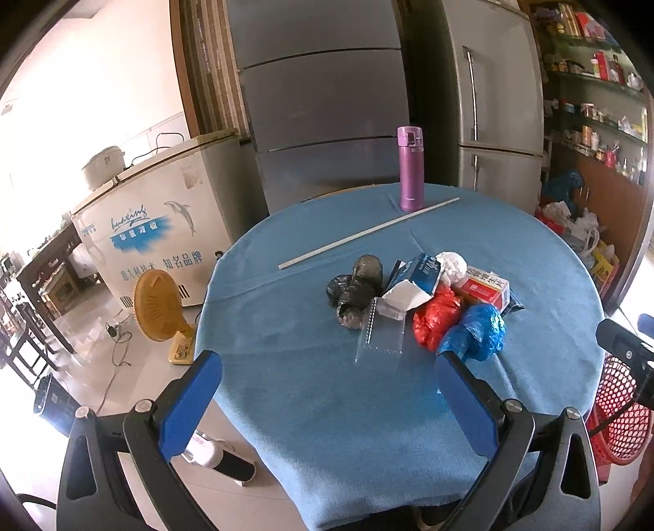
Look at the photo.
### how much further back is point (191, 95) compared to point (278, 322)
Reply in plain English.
Around 724 millimeters, I think.

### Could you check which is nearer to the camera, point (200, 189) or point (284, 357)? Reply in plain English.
It's point (284, 357).

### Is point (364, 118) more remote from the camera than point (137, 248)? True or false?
False.

